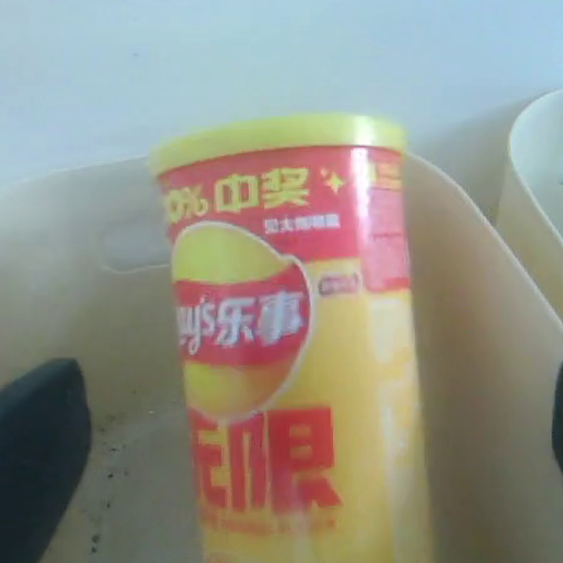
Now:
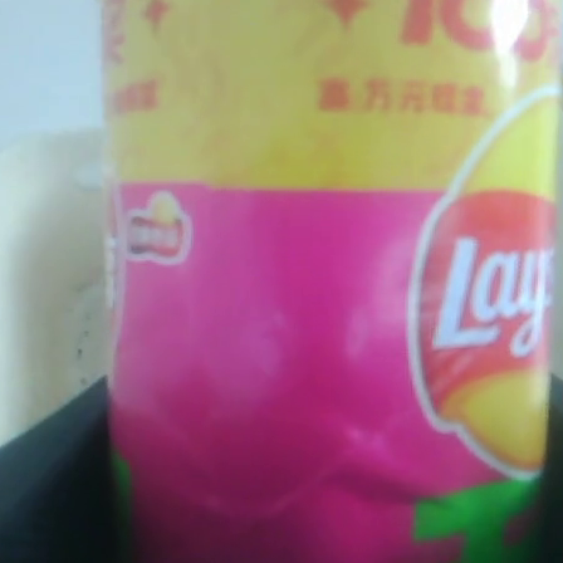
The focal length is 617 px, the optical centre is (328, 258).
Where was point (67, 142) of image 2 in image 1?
[88, 189]
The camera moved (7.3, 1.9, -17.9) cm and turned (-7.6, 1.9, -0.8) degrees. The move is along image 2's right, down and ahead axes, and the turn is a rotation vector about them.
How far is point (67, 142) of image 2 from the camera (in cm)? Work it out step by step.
Same point in image 1: (88, 189)
Lens distortion: small
Without the rotation = (88, 189) rotated by (7.6, -1.9, 0.8) degrees = (59, 99)
Parallax in y = 99 - 142 = -43 px
Pixels from centre = 99 - 258 = -159 px
Depth = (focal length * move down - pixels from centre * move ahead) / parallax = (617 * 1.9 - (-159) * (-17.9)) / (-43) = (1172.3 - 2846.1) / (-43) = -1673.8 / (-43) = 38.9 cm
